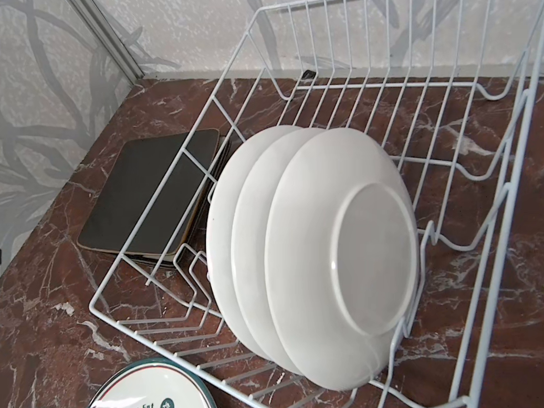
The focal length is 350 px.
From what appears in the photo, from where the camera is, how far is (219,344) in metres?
0.402

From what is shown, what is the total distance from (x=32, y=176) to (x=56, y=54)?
241 mm

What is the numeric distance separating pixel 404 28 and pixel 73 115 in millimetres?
659

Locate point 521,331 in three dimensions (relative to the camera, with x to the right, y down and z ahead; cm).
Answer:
(21.0, 10.3, 32.5)

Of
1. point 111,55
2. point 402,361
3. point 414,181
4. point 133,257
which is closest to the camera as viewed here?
point 402,361

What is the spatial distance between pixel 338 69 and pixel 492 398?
46.6 cm

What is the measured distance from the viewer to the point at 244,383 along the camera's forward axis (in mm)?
369

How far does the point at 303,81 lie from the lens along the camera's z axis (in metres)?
0.597

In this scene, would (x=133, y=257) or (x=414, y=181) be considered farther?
(x=133, y=257)

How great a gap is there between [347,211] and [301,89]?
0.373m

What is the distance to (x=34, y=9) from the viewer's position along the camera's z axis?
25.85 inches

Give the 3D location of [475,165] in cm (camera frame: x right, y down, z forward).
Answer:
(21.8, -3.8, 42.1)

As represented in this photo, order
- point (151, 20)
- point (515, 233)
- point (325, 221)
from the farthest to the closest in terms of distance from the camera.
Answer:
point (151, 20)
point (515, 233)
point (325, 221)

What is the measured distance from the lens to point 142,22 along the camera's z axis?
2.360 ft

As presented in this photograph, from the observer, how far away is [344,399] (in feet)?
1.100

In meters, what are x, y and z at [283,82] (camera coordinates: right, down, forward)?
(0.014, -0.189, 0.615)

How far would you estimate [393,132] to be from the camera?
1.575 ft

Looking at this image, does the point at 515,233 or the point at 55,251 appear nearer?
the point at 515,233

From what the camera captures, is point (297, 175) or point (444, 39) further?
point (444, 39)

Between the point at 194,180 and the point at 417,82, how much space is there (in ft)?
1.067

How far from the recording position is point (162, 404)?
378 mm

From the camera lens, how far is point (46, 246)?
0.611m

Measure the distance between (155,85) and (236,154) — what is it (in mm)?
578
